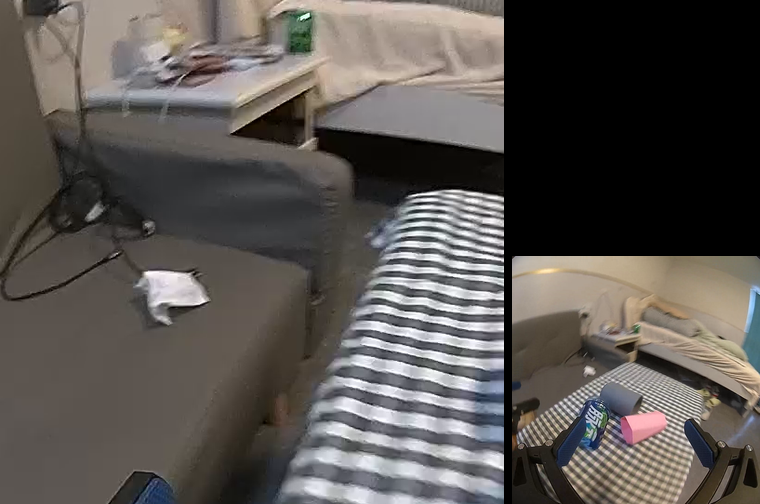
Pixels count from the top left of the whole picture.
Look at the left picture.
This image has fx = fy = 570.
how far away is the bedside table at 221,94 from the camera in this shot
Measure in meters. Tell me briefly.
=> 1.072 meters from the camera.
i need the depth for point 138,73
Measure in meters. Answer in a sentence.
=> Point 138,73 sits about 1.158 meters away.
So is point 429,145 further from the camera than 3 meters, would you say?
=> No
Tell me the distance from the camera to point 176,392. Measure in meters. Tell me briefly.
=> 0.605 meters from the camera.
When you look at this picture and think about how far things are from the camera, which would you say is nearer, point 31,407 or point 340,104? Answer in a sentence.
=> It's point 31,407.
